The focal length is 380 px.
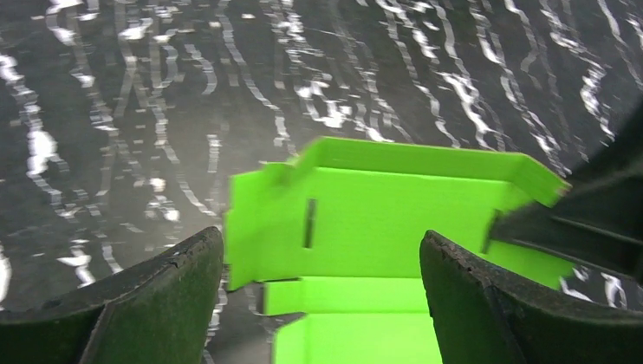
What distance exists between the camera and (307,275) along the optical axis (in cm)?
24.5

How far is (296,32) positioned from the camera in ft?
0.984

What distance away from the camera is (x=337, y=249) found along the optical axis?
9.40 inches

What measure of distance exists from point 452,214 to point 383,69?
143mm

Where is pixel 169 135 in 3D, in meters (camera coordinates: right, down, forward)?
(-0.100, -0.030, 0.249)

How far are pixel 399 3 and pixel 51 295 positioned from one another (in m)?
0.341

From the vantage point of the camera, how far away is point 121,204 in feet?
0.752

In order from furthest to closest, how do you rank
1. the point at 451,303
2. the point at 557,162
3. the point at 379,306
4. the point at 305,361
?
1. the point at 557,162
2. the point at 379,306
3. the point at 305,361
4. the point at 451,303

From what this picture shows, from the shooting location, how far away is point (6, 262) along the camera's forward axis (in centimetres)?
20.4

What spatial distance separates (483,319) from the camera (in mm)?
88

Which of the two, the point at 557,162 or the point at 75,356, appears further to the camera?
the point at 557,162

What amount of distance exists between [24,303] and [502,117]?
0.376 meters

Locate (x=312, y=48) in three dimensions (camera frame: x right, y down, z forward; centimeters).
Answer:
(-0.7, -10.5, 30.0)

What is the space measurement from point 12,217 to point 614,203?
1.113 feet

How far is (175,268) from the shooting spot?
10.2cm

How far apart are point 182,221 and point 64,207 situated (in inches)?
2.61

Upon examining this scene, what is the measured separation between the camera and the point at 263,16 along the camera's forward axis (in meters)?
0.295

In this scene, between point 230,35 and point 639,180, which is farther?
point 230,35

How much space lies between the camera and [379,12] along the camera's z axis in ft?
1.083

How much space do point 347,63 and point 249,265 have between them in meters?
0.178

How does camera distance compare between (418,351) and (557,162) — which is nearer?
(418,351)

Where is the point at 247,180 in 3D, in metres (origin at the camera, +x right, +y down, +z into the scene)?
(-0.040, -0.001, 0.203)

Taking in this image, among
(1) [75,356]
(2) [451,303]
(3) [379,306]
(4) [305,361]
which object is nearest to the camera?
(1) [75,356]
